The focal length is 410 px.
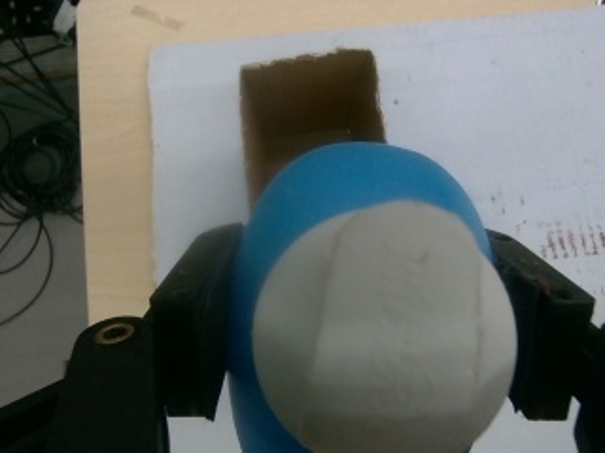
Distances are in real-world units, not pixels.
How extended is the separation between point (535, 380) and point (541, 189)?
0.43 meters

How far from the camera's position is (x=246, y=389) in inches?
3.09

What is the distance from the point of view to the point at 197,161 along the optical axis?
46.3cm

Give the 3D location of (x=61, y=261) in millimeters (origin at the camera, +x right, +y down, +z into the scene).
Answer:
(-649, 94, 1112)

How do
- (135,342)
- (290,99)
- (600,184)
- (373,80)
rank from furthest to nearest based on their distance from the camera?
(600,184), (290,99), (373,80), (135,342)

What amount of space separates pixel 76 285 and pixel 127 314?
0.77 m

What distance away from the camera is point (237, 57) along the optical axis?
18.63 inches

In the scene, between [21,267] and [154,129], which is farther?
[21,267]

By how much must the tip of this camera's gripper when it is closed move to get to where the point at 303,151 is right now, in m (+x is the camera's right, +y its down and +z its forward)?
(-0.011, -0.088, 0.329)

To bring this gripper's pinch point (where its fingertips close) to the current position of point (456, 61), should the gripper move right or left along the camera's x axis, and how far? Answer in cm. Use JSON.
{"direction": "right", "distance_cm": 16.2}

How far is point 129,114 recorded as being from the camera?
0.48 meters

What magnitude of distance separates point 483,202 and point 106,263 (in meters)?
0.42

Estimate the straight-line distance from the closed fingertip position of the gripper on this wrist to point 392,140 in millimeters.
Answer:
365

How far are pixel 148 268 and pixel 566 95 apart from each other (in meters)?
0.51

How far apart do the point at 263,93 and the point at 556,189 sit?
333mm

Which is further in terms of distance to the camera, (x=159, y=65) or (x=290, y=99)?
(x=159, y=65)

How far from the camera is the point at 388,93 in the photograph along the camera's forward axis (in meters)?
0.46

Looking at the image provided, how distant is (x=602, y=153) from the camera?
0.44 meters

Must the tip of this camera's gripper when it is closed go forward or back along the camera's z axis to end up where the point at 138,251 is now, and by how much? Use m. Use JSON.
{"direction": "forward", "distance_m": 0.351}

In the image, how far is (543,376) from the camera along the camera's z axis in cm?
7.2

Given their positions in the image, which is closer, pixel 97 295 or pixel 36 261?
pixel 97 295

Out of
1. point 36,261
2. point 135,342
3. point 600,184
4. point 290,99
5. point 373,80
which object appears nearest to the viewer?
point 135,342

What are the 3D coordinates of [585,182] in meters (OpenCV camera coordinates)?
(0.308, -0.048, 0.438)

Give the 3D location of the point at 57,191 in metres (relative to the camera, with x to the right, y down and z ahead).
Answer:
(-0.647, -0.092, 1.092)

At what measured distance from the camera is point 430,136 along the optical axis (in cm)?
45.0

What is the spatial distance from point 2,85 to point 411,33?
1158 millimetres

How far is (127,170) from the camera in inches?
18.62
